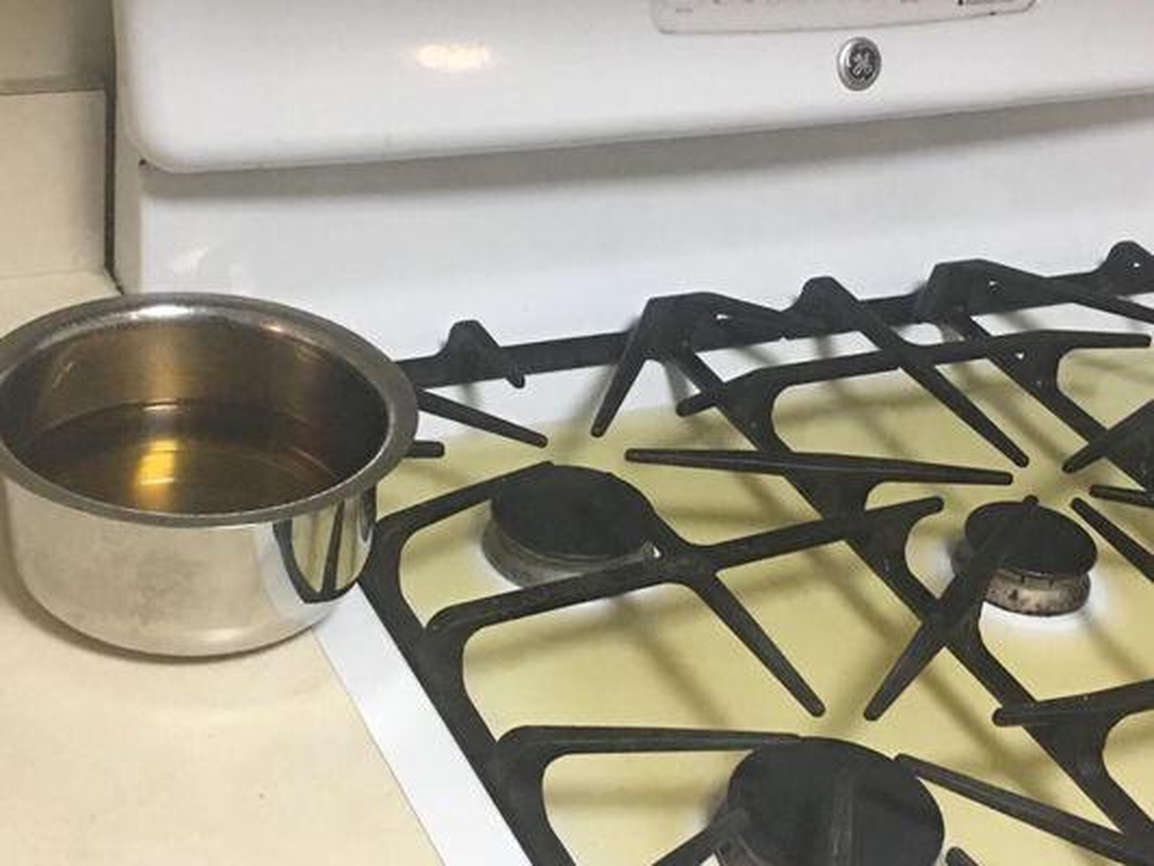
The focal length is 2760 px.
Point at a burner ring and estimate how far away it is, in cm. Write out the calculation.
Pixel: (566, 525)
Endpoints: (483, 535), (654, 516)
Apparent span = sqrt((654 - 483)^2 + (535 - 516)^2) = 172 px
True span: about 8.3 cm
Distance = focal length * true span / apparent span = 2760 * 8.3 / 172 = 133.2 cm
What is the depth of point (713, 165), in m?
1.519
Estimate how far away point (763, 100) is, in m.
1.442
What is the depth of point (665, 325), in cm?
150.0
